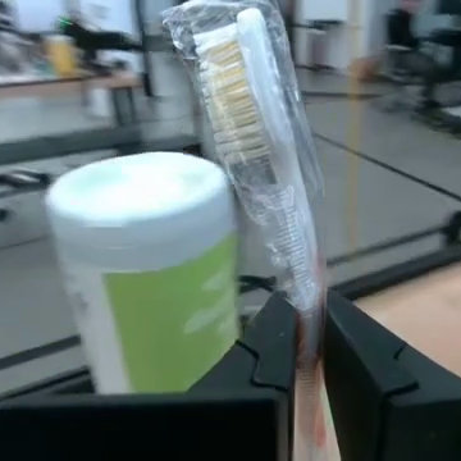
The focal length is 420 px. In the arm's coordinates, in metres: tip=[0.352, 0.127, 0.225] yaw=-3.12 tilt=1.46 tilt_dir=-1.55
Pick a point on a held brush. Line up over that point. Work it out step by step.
Held brush: pixel (286, 154)
Going straight down, the gripper lands at: (306, 306)
Gap right in the image ≈ -0.008 m
Gap up in the image ≈ -0.005 m (measured parallel to the ground, though from here the point appears above the landing spot)
Image right, in the arm's axes = (cos(yaw), sin(yaw)) = (cos(-3.12), sin(-3.12)) = (-1.000, -0.022)
Image up, in the arm's axes = (-sin(yaw), cos(yaw)) = (0.022, -1.000)
Move = gap right * image right + gap up * image up = -0.008 * (-1.000, -0.022) + (-0.005) * (0.022, -1.000) = (0.008, 0.005) m
New position = tip + move = (0.352, 0.127) + (0.008, 0.005) = (0.360, 0.132) m
Length of the move = sqrt(0.008^2 + 0.005^2) = 0.009 m
Lined up before the move (within 0.02 m)? 0.009 < 0.02, so yes
